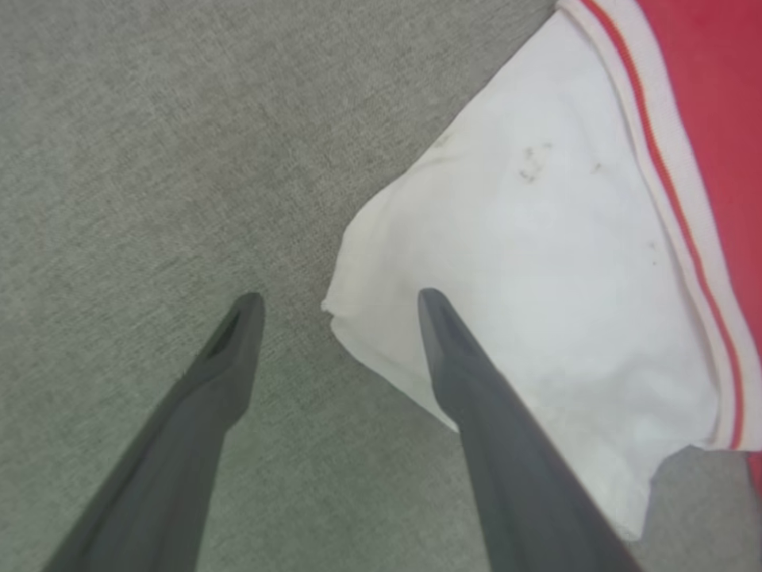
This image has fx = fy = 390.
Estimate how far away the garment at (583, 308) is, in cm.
12.8
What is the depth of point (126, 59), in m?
0.119
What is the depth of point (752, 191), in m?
0.122
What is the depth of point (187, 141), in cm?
11.8
